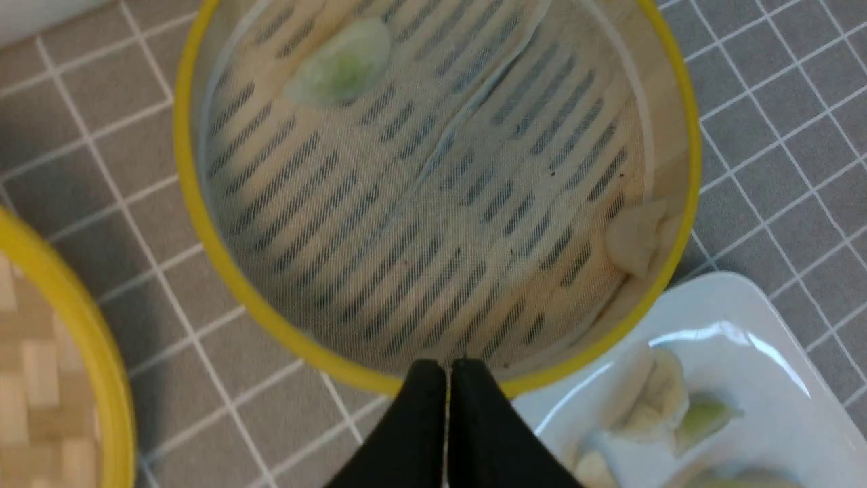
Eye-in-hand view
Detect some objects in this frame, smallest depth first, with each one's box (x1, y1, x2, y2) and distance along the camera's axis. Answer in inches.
woven bamboo basket: [0, 208, 135, 488]; 10.9 in
green vegetable piece: [284, 18, 392, 108]; 13.3 in
green vegetable piece: [673, 394, 743, 458]; 13.4 in
white plate: [513, 273, 867, 488]; 14.5 in

